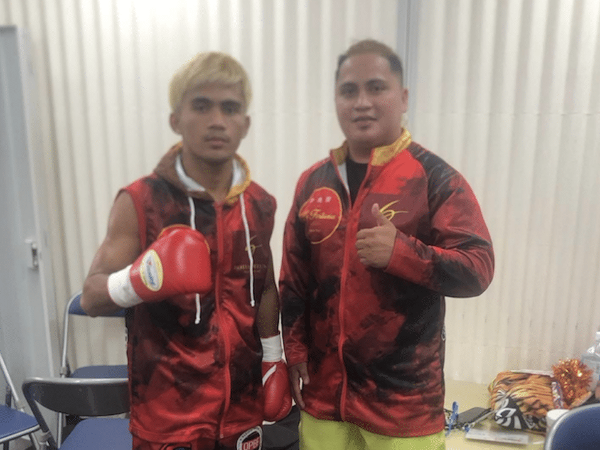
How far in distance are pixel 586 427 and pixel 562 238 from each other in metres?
0.97

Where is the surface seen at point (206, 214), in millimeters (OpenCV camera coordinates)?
(-206, -22, 1046)

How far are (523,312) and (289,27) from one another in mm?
1576

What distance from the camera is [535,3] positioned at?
1891 millimetres

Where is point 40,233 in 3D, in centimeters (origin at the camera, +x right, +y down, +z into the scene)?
(-111, 3, 204)

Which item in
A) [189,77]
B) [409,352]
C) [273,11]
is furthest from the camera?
[273,11]

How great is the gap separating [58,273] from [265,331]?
134cm

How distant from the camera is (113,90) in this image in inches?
68.1

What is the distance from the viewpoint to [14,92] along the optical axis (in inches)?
79.7

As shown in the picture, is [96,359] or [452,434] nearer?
[452,434]

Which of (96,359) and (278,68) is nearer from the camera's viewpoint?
(278,68)

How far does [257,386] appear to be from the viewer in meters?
1.16

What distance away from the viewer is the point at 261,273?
113cm

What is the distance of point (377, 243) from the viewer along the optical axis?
1.04 m

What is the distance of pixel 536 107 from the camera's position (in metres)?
1.96

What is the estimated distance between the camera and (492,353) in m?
2.16

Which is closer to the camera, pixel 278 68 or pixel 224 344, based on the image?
pixel 224 344

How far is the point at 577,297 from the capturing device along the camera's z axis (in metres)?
2.08

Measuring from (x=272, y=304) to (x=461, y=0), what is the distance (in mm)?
1510

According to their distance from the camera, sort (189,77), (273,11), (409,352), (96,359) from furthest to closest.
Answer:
(96,359) > (273,11) > (409,352) > (189,77)

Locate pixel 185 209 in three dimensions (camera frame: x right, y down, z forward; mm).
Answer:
(-247, -33, 1029)

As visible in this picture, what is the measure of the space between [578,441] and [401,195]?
0.87m

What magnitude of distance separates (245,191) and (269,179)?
77 centimetres
